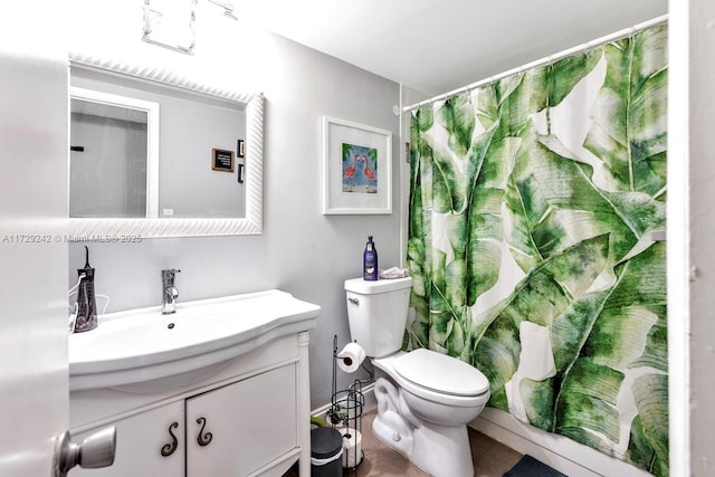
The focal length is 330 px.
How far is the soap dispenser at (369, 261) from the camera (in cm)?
191.0
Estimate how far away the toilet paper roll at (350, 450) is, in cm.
154.9
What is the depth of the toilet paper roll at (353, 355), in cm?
161.2
